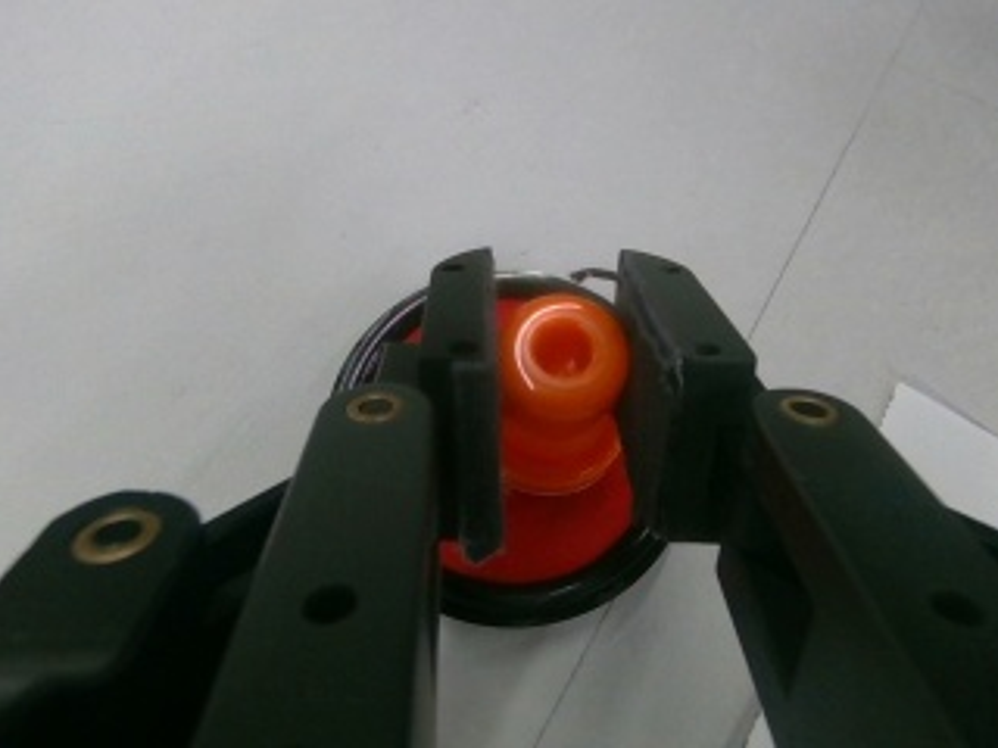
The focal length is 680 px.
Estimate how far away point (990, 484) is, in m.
0.140
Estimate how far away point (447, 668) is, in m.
0.119
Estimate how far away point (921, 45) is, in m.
0.192
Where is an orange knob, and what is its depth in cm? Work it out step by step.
Pixel: (559, 341)
Opposite edges: (562, 294), (562, 490)
Size in the image = 490 − 294 = 196 px
Real size ≈ 3.0 cm
Depth = focal length × real size ÷ size in the image = 680 × 3.0 ÷ 196 = 10.4 cm
